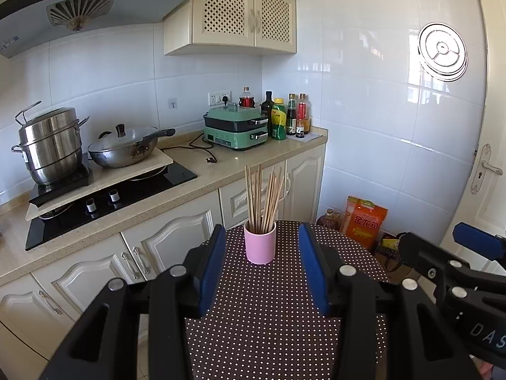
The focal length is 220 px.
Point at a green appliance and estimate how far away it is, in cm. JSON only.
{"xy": [233, 126], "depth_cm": 103.4}
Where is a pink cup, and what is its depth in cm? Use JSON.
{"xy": [259, 246], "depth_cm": 53.6}
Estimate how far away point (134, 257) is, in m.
0.649
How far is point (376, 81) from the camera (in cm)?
102.0
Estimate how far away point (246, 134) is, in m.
1.062
